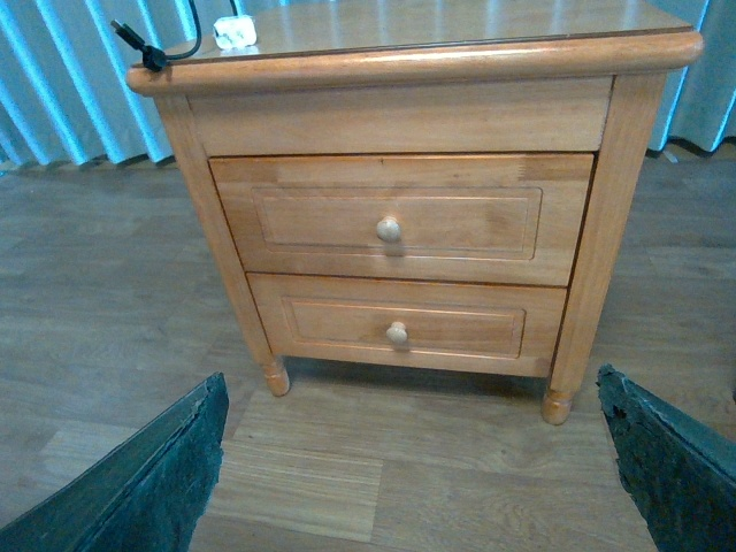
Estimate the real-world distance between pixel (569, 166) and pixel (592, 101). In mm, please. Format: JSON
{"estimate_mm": 57}
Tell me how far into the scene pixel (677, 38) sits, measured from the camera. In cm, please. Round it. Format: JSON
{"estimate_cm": 33}
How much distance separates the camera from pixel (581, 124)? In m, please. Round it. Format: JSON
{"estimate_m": 0.38}
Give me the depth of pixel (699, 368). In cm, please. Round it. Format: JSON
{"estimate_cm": 69}
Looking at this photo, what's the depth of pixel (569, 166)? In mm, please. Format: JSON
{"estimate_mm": 403}
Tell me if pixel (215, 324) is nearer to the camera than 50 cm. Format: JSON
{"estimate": false}
